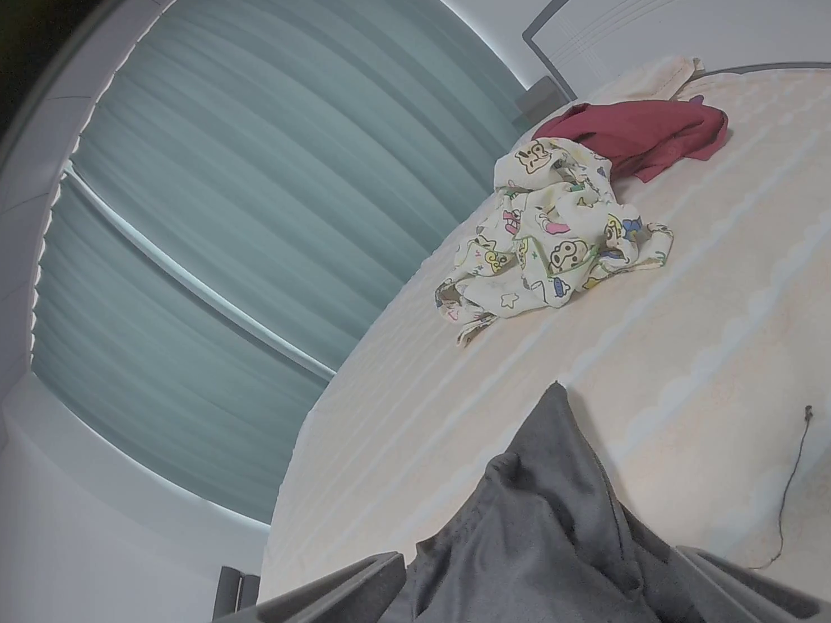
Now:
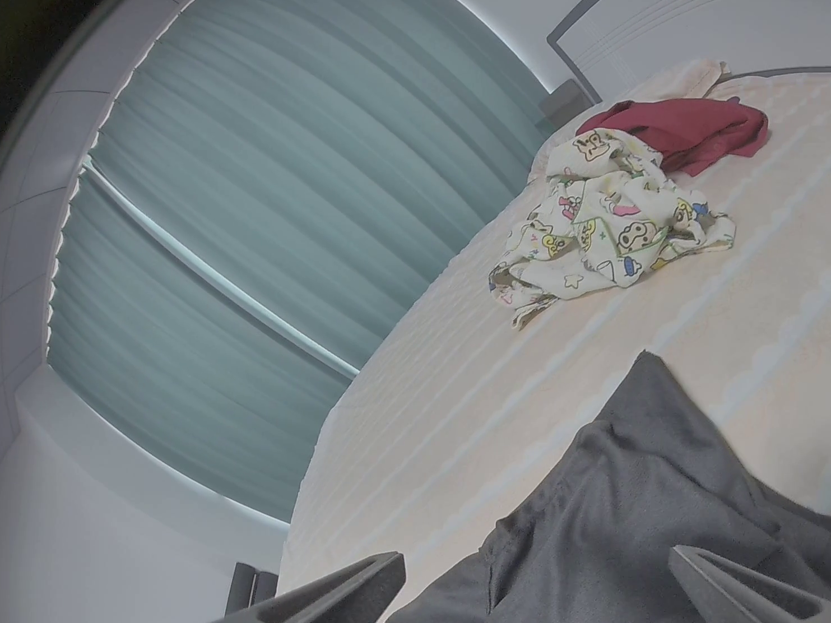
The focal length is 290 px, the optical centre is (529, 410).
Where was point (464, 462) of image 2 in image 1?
[408, 479]
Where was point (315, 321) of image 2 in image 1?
[292, 324]
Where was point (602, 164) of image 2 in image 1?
[543, 177]
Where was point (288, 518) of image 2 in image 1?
[269, 520]
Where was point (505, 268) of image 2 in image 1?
[450, 284]
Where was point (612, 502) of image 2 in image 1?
[506, 535]
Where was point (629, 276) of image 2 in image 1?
[559, 297]
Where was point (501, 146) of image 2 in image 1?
[477, 145]
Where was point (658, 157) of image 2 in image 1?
[605, 164]
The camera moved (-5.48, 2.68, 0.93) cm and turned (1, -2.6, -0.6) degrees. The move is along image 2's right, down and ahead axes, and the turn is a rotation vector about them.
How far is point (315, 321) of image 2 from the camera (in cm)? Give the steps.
In image 1: (292, 324)
Lens distortion: too large to triangulate
Estimated depth ~ 126.9 cm
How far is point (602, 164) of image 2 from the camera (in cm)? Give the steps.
In image 1: (543, 177)
Lens distortion: too large to triangulate
Estimated depth ~ 27.6 cm
